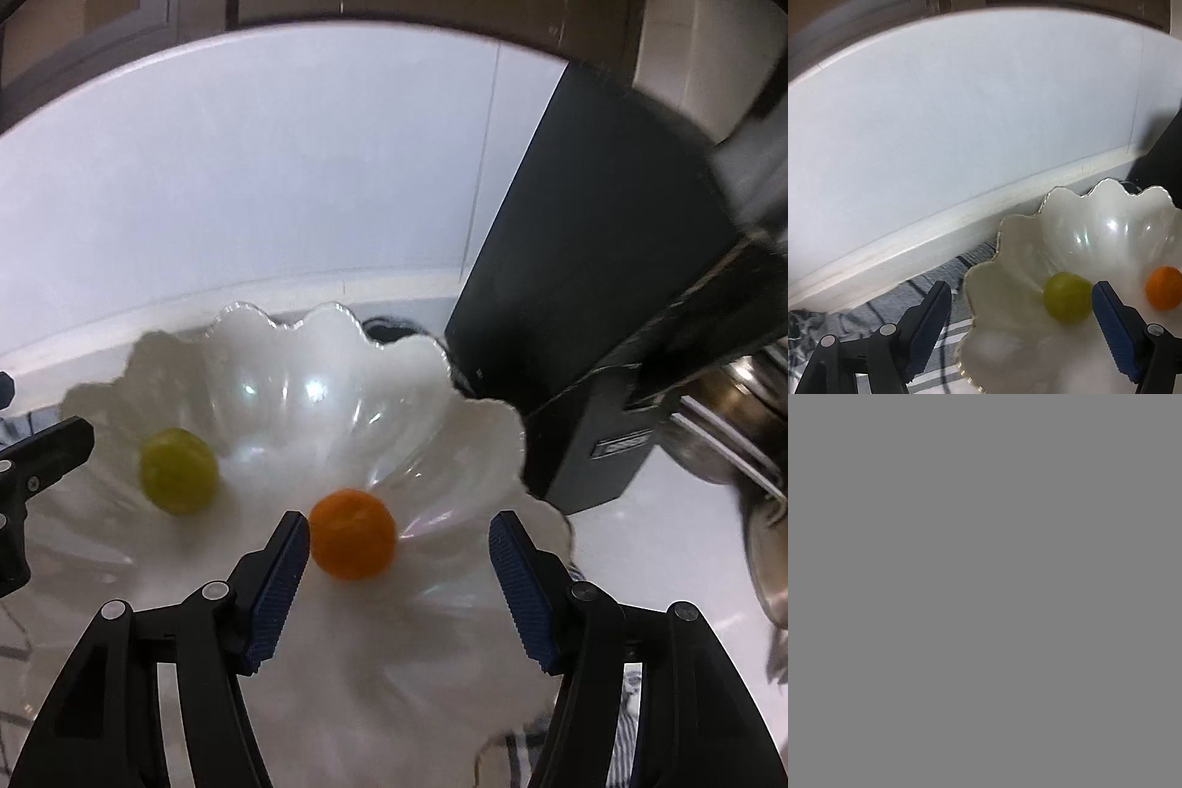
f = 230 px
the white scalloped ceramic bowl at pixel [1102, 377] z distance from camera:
131 mm
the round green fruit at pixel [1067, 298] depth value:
164 mm
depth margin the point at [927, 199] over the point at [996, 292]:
57 mm
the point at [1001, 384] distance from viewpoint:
122 mm
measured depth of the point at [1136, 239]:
210 mm
